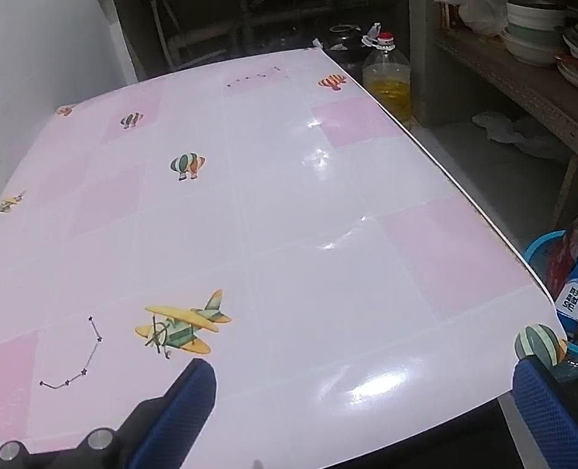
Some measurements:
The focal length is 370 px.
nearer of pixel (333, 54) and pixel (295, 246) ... pixel (295, 246)
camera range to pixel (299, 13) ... 1.37 metres
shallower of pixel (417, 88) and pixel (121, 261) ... pixel (121, 261)
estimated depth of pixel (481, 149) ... 1.06 metres
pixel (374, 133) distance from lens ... 0.35 metres
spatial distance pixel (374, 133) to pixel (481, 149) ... 0.91 metres
